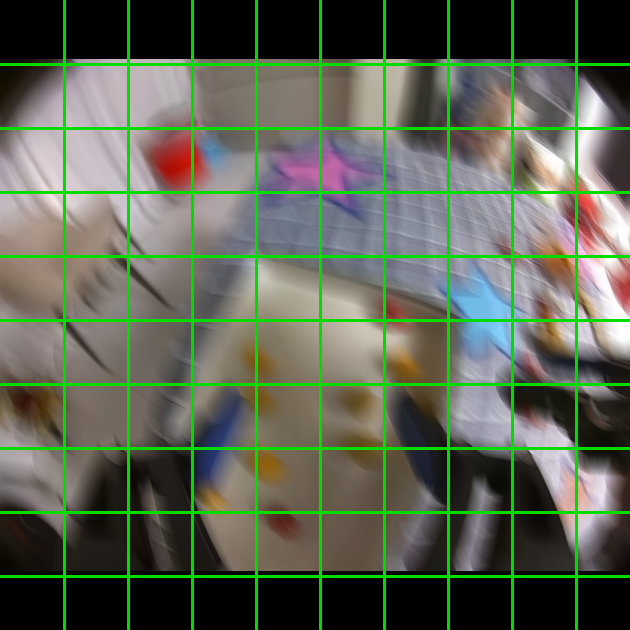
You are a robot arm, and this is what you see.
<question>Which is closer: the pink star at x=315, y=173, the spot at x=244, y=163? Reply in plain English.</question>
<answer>Between the pink star at x=315, y=173 and the spot at x=244, y=163, the one closer to the camera is the pink star at x=315, y=173.</answer>
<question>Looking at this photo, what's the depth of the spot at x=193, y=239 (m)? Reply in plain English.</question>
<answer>Looking through the camera, the spot at x=193, y=239 is about 1.031 meters away.</answer>
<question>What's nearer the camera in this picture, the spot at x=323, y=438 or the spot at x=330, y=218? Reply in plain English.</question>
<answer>The nearer to the camera, of the spot at x=323, y=438 and the spot at x=330, y=218, is the spot at x=323, y=438.</answer>
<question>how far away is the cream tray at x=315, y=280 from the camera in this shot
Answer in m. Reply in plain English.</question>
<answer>Along the camera's viewing axis, the cream tray at x=315, y=280 is 0.242 meters out.</answer>
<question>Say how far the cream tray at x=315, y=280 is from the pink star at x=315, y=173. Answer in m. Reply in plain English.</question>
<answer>Between the cream tray at x=315, y=280 and the pink star at x=315, y=173, the distance is 0.228 meters.</answer>
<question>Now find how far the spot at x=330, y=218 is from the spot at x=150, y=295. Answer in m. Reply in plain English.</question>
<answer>The distance of the spot at x=150, y=295 from the spot at x=330, y=218 is about 0.993 meters.</answer>
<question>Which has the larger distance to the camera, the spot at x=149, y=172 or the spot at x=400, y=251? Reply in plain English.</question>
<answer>Of the spot at x=149, y=172 and the spot at x=400, y=251, the more remote from the camera is the spot at x=149, y=172.</answer>
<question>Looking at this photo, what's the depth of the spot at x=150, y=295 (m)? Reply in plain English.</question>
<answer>The spot at x=150, y=295 sits 0.913 meters from the camera.</answer>
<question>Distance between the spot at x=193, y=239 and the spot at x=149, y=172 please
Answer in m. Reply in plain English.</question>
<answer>The distance from the spot at x=193, y=239 to the spot at x=149, y=172 is 0.676 meters.</answer>
